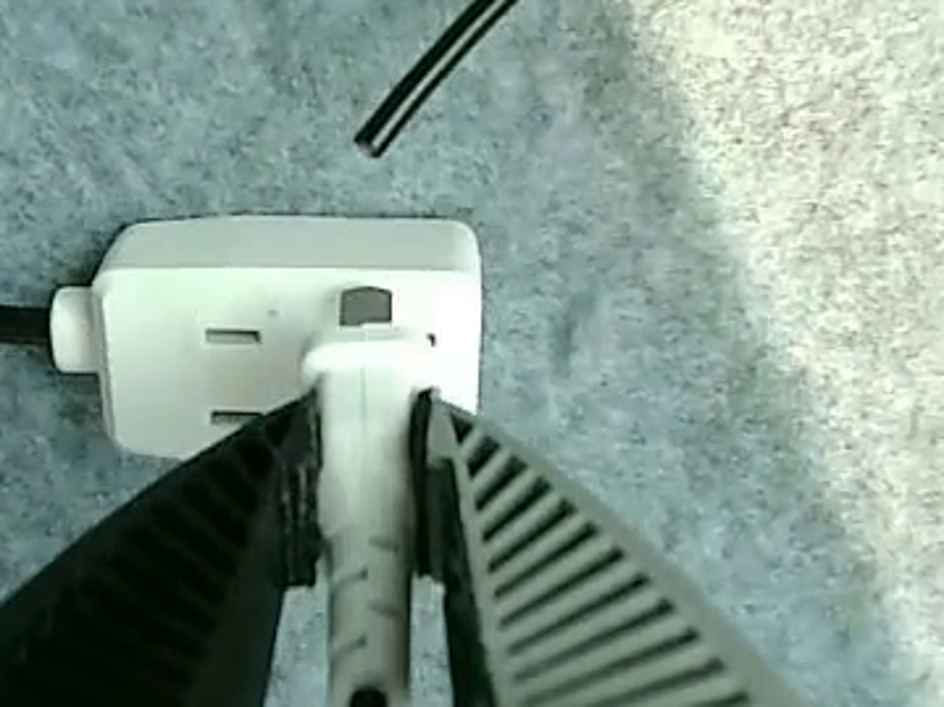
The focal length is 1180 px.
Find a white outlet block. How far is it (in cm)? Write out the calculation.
Pixel: (193, 327)
Edge pixels: (54, 347), (479, 317)
Span in the image = sqrt((479 - 54)**2 + (347 - 317)**2) = 426 px
Real span ~ 5.8 cm
Distance = focal length * real span / span in the image = 1180 * 5.8 / 426 = 16.1 cm
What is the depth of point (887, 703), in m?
0.205
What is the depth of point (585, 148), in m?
0.162
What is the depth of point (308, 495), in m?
0.125
